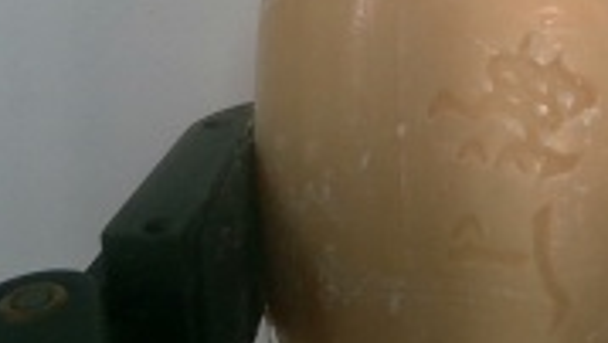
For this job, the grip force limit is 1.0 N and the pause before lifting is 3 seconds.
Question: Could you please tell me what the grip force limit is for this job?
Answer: 1.0 N

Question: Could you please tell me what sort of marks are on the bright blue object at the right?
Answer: The object at the right is tan rather than blue, and it has raised or pressed-in marks on its surface.

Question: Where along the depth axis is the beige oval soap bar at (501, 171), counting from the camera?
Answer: 6.6 cm.

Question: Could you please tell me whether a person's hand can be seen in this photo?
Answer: No, there isn't one.

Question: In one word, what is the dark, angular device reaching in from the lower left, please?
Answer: Gripper

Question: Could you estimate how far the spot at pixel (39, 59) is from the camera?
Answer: 17.5 cm.

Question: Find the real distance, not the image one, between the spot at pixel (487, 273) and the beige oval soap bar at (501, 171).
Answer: 1.0 cm.

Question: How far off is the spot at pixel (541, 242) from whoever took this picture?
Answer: 6.6 cm.

